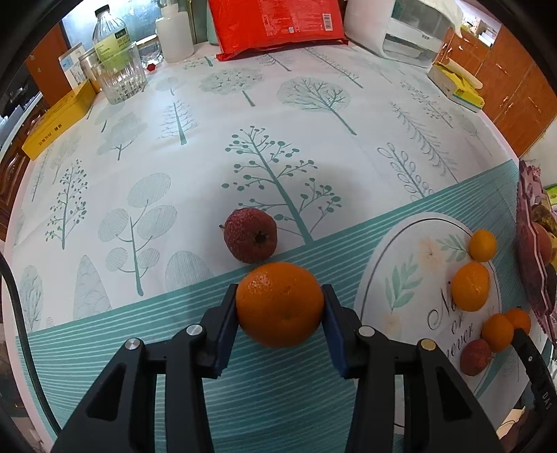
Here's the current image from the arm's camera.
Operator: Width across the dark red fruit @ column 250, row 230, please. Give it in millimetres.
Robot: The dark red fruit @ column 250, row 230: about 31 mm.
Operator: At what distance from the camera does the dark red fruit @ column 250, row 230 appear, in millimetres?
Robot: I'd estimate 118 mm.
